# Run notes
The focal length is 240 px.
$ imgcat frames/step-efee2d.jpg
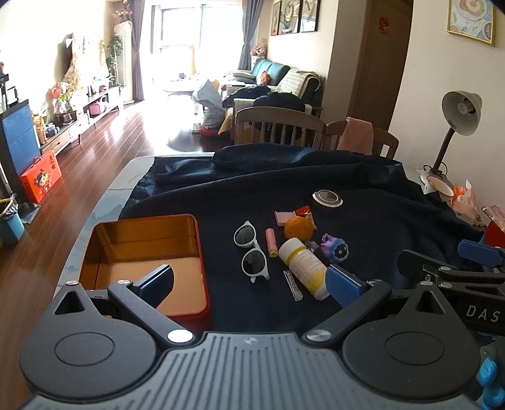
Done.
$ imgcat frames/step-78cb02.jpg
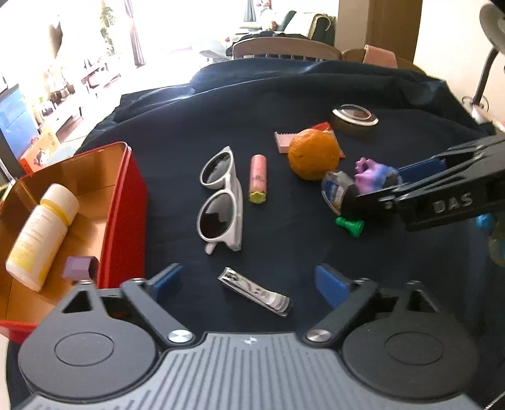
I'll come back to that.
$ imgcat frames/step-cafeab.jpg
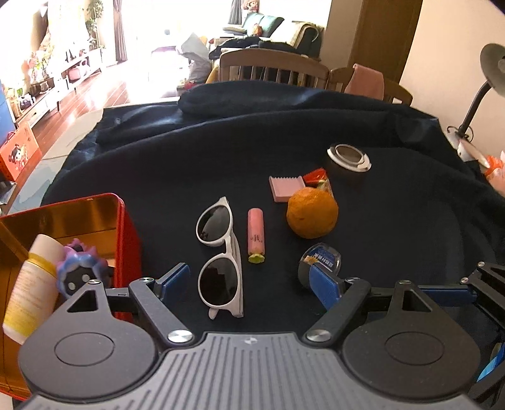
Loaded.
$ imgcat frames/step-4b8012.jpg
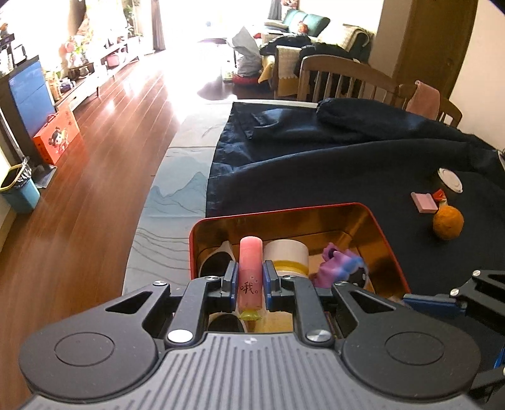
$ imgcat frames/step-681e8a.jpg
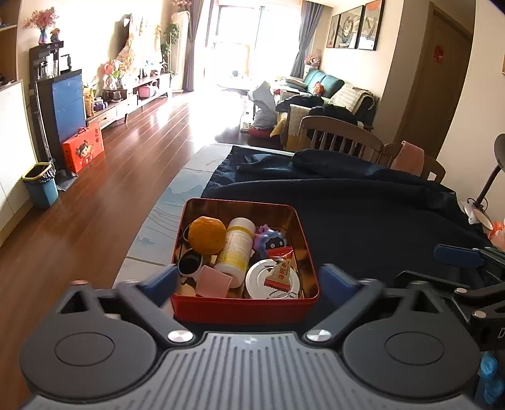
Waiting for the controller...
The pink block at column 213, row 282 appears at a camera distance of 28.7 centimetres.
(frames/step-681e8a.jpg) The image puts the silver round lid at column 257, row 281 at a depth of 29.4 centimetres.
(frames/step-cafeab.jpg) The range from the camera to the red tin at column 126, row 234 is 17.8 centimetres.
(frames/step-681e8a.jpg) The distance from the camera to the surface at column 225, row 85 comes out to 329.4 centimetres.
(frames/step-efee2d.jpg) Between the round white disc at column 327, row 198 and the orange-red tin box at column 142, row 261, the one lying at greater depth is the round white disc.
